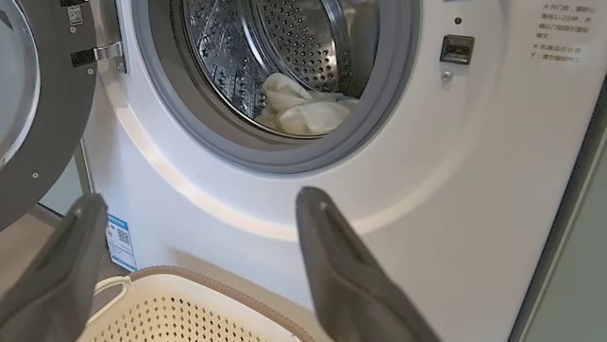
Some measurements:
Measure the clothes at column 304, row 108 to the spot at pixel column 173, row 225, straight line. Measure in m.
0.248 m
From the camera, how far is the spot at pixel column 16, row 76, in m?
0.446 m
Estimate the distance from the camera to the clothes at column 304, row 108. Measure in m.
0.624 m
In the actual world, the spot at pixel column 574, row 99 is how far from the spot at pixel column 16, row 76, in m?
0.500 m
Which lies at the greater depth: the spot at pixel column 439, row 266 or the spot at pixel column 559, row 15?
the spot at pixel column 439, row 266
Estimate how far the spot at pixel column 559, row 15 lies from the spot at pixel column 303, row 177 in the physical scene. Measure in m.
0.271 m
